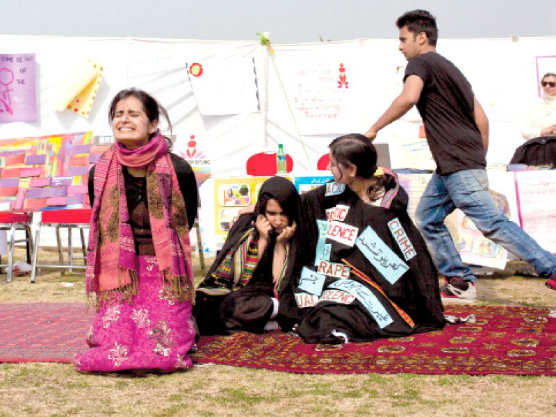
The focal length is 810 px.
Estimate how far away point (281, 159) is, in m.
6.672
